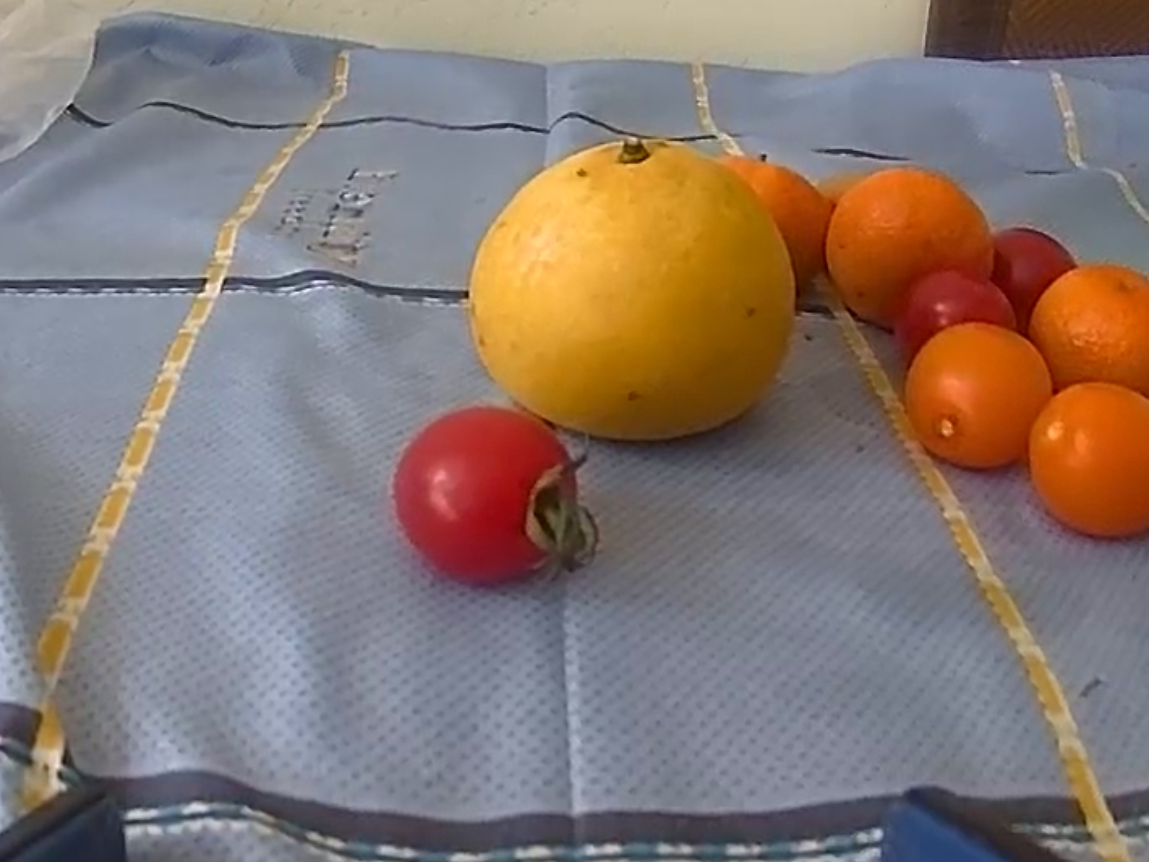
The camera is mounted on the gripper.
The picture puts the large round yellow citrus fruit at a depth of 209 mm.
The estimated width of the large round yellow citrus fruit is 61 mm.
